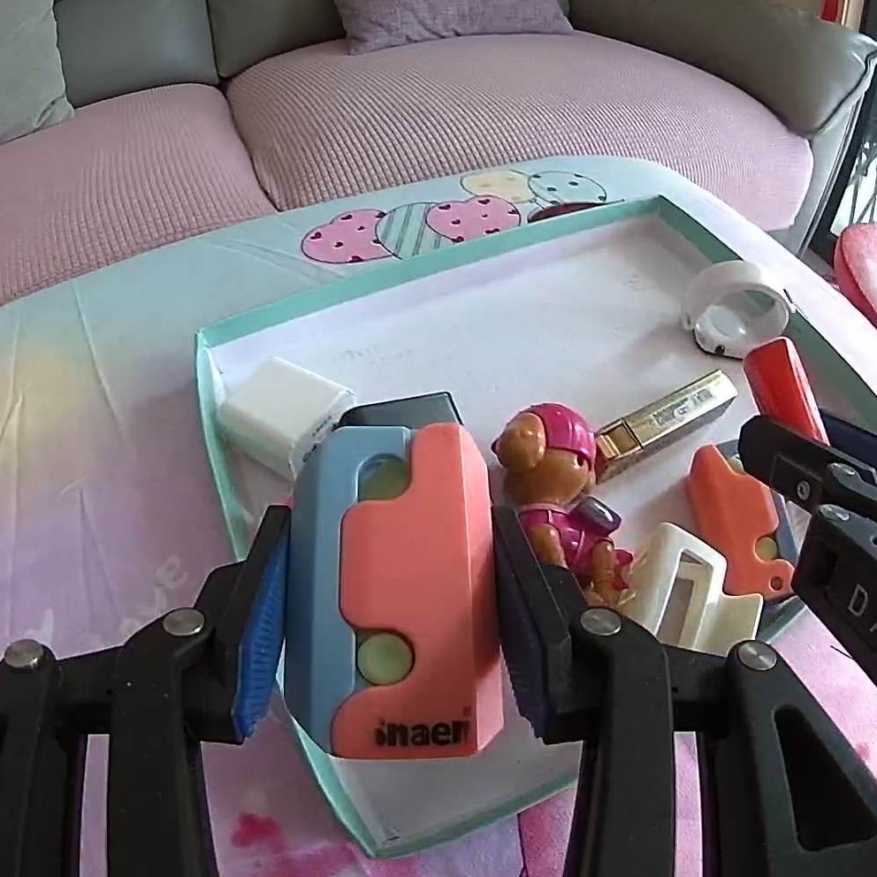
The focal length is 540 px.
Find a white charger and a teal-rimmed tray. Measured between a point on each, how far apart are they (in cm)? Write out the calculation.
White charger: at (281, 415), depth ≈ 21.1 cm
Teal-rimmed tray: at (219, 455), depth ≈ 20.9 cm
Difference in the image plane ≈ 3.0 cm
Depth difference = 21.1 - 20.9 = 0.2 cm
Distance = sqrt(difference in the image plane^2 + depth difference^2) = sqrt(3.0^2 + 0.2^2) = 3.0 cm
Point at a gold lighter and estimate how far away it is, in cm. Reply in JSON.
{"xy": [666, 415], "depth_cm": 20.5}
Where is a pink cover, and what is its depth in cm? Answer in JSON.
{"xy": [475, 102], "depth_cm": 50.3}
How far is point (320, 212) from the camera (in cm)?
36.6
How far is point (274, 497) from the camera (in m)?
0.217
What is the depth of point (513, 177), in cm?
38.7
